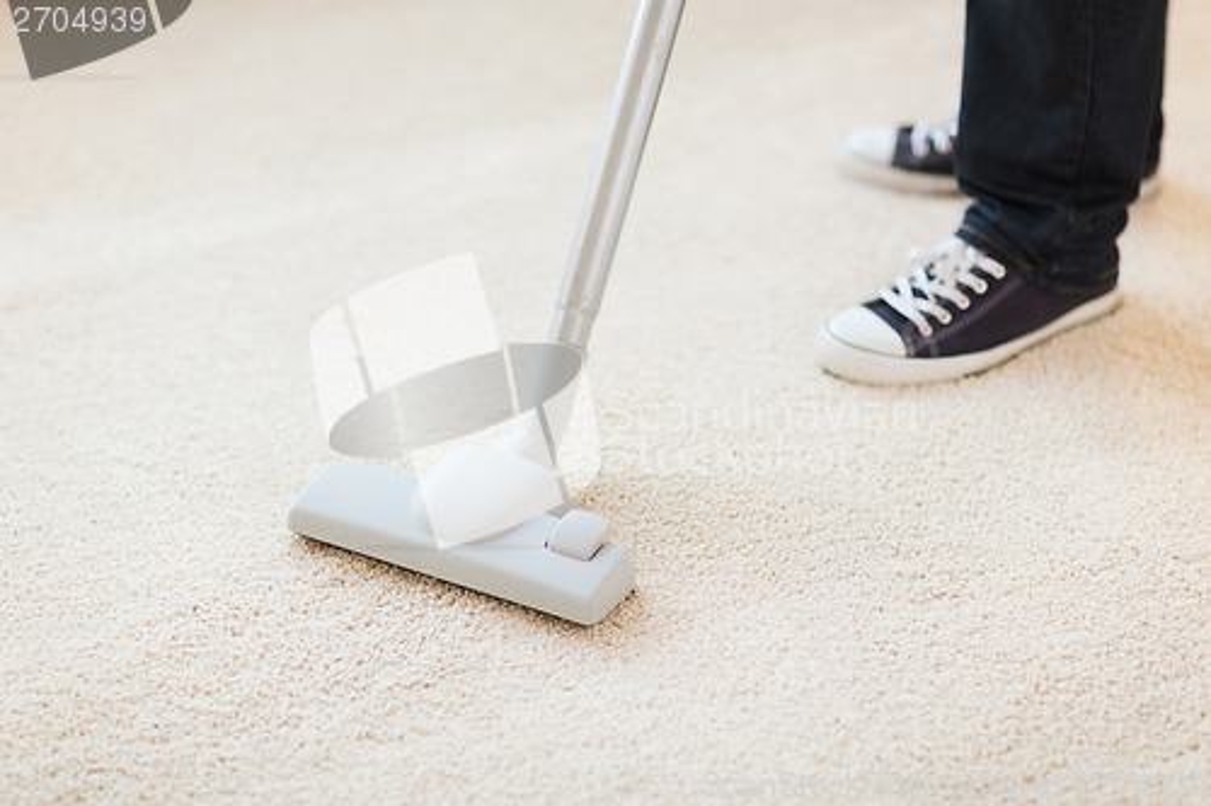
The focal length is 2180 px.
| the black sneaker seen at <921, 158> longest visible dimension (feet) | 1.0 |
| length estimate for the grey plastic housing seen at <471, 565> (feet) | 0.8 |
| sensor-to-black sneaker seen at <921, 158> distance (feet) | 6.5 |
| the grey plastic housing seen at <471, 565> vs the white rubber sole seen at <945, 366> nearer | grey plastic housing |
